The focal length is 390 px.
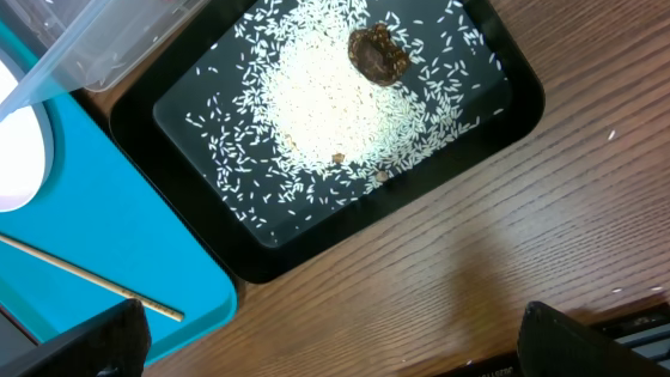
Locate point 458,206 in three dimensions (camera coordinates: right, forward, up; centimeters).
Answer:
(9.8, 30.8, -1.4)

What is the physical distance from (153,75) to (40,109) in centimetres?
13.8

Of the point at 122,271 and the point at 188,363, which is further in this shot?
the point at 188,363

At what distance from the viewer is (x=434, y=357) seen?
14.54 inches

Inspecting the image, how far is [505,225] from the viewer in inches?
12.07

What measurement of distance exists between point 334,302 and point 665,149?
0.286m

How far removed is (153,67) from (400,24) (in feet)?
0.587

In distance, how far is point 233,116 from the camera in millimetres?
314

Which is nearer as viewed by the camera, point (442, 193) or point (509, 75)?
point (509, 75)

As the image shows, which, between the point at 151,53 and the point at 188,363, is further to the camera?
the point at 188,363

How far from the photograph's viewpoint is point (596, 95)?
255mm

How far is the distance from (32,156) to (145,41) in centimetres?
18.5

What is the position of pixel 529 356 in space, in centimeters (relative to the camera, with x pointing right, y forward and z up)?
(4.6, 9.2, -3.9)

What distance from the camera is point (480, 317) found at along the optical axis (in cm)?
34.8

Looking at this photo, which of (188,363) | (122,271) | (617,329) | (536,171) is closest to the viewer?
(536,171)

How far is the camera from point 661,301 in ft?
1.000

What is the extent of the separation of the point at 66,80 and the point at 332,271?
25.8cm

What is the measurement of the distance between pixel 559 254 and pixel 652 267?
2.59 inches

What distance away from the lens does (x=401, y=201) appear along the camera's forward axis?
29.3 cm

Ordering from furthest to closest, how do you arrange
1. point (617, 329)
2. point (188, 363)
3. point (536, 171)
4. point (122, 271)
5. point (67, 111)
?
point (188, 363)
point (122, 271)
point (67, 111)
point (617, 329)
point (536, 171)

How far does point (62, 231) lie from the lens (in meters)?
0.413

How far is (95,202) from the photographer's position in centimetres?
38.6

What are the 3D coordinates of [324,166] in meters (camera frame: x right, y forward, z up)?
(-0.008, 0.315, 0.018)
